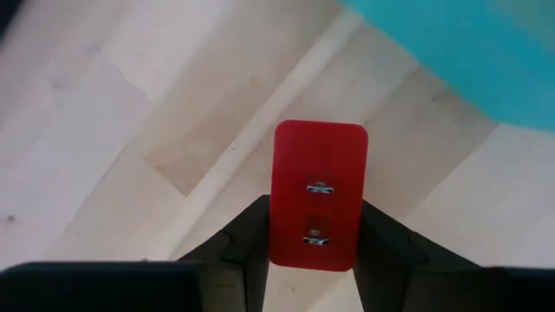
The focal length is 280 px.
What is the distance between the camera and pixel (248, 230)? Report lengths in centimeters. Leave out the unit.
7.4
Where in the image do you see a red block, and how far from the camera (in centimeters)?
(316, 194), 8.4 cm
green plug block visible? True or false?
False
